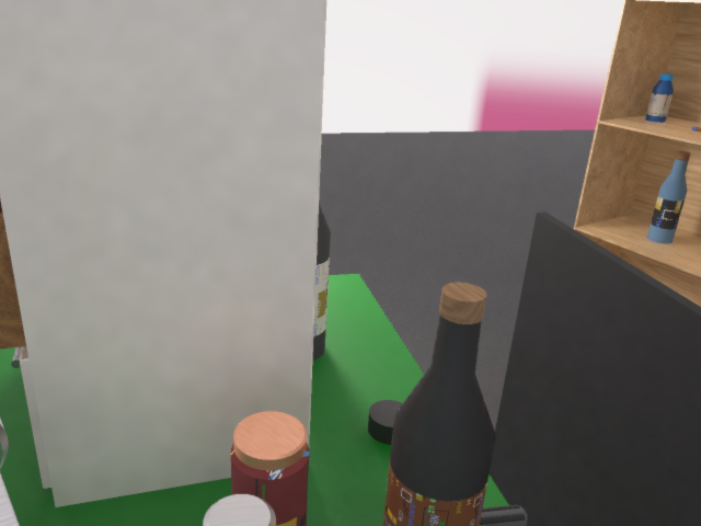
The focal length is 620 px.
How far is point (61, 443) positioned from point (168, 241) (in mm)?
230

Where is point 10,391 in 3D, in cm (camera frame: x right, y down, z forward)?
(-43.7, 16.6, 77.2)

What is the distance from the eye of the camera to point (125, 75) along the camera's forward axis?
47.2cm

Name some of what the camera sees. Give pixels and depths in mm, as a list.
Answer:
- jar [273, 464]: 502 mm
- bottle [444, 426]: 442 mm

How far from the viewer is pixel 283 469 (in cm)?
51.0

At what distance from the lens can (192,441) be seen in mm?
630

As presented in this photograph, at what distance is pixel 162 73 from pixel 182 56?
21 mm

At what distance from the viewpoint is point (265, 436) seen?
1.712 ft

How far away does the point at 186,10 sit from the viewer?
469 millimetres

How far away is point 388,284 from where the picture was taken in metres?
2.684

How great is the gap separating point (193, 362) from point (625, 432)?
0.747 metres

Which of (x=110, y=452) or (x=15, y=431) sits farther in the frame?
(x=15, y=431)

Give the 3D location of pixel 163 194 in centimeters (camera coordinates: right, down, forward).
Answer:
(-15.9, -5.8, 51.9)

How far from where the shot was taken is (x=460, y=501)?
0.459 m

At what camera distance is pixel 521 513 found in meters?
0.621

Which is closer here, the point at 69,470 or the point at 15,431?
the point at 69,470

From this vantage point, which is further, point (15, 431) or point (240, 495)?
point (15, 431)

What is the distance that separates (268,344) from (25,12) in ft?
1.157
